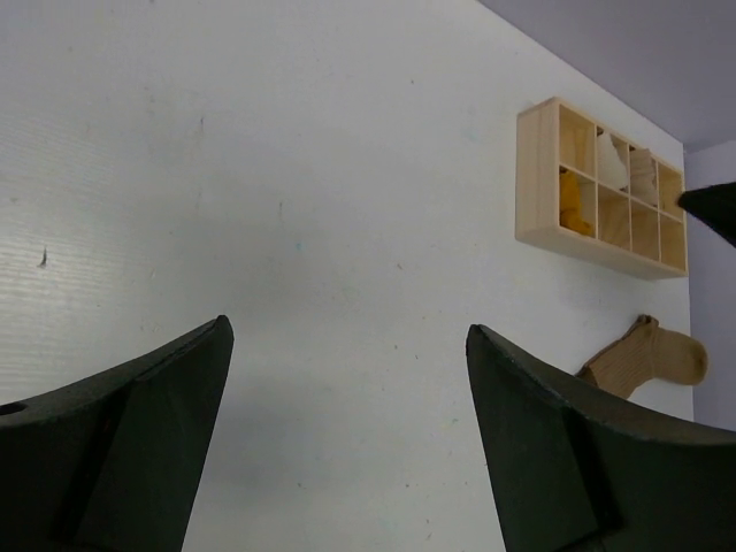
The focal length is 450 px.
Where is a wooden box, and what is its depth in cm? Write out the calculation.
Pixel: (635, 217)
Endpoints: (583, 259), (620, 135)
Size in pixels = sqrt((620 - 583)**2 + (259 - 135)**2) = 129 px
Actual size ~ 16.7 cm
Distance = focal length * actual size / size in pixels = 450 * 16.7 / 129 = 58.3 cm
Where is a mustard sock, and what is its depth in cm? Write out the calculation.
Pixel: (570, 207)
Endpoints: (560, 175), (578, 232)
Size in pixels = sqrt((578 - 560)**2 + (232 - 175)**2) = 60 px
Actual size ~ 6.9 cm
Distance = focal length * actual size / size in pixels = 450 * 6.9 / 60 = 51.8 cm
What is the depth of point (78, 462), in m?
0.072
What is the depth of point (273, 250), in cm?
36.2
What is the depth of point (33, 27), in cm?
28.9
